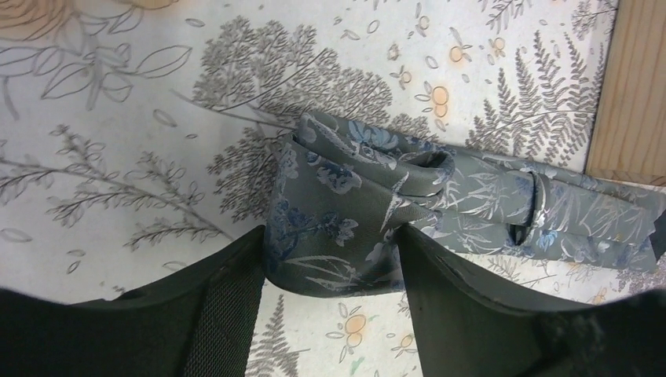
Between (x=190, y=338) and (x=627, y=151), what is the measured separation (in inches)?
11.46

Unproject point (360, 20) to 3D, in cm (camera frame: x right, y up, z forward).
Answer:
(1.1, 7.8, 15.4)

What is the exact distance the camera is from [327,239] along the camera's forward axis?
126mm

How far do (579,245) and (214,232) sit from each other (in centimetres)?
25.2

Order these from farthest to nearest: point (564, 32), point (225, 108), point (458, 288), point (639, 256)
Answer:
point (639, 256) > point (564, 32) > point (225, 108) > point (458, 288)

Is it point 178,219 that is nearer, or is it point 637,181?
point 178,219

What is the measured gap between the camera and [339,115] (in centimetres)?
15.9

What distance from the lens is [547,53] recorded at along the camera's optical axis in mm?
215

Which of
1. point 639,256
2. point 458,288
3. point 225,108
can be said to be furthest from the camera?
point 639,256

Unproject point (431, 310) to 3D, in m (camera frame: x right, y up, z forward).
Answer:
(0.028, -0.035, 0.099)

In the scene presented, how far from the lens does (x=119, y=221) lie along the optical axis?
0.416 ft

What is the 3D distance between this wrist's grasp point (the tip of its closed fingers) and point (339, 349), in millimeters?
77

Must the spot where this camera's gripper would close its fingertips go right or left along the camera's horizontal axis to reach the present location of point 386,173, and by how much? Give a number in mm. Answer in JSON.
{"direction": "right", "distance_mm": 20}

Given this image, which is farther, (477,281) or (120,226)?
(120,226)

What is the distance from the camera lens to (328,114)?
6.04 inches

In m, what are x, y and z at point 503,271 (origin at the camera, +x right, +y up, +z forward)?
(0.117, -0.056, 0.238)

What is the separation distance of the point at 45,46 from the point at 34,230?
61 mm

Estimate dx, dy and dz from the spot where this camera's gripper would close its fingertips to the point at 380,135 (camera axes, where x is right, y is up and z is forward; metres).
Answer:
(0.022, 0.045, 0.011)

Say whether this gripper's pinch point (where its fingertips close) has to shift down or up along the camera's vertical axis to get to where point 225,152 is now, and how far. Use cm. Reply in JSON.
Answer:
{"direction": "up", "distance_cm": 3.5}

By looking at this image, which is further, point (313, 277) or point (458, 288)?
point (313, 277)

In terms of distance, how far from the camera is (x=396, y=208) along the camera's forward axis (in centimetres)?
13.2

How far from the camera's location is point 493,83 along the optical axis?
199mm

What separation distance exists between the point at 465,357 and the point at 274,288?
0.346 feet

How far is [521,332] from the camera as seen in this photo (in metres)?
0.051

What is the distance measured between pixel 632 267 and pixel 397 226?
287 mm

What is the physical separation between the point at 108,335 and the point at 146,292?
1.13 inches

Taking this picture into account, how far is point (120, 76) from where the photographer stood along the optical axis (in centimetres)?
11.8
